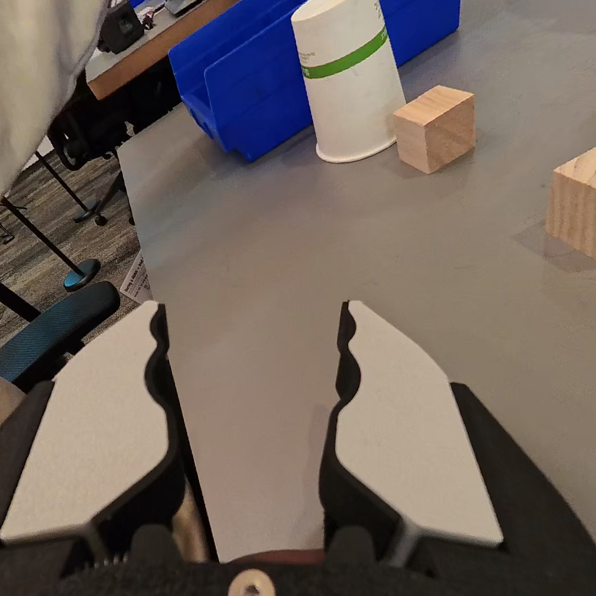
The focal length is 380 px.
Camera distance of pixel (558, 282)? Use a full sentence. Pixel (558, 282) sits 21.0cm from the camera.
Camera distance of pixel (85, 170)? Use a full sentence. Pixel (85, 170) sits 350.9cm from the camera.
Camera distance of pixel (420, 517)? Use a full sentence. Pixel (420, 517) sits 6.2cm from the camera.
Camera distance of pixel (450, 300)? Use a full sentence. Pixel (450, 300) sits 22.4cm from the camera.
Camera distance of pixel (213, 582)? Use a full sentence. Pixel (213, 582) sits 4.6cm from the camera.
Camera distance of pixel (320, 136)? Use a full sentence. Pixel (320, 136) sits 36.9cm from the camera.
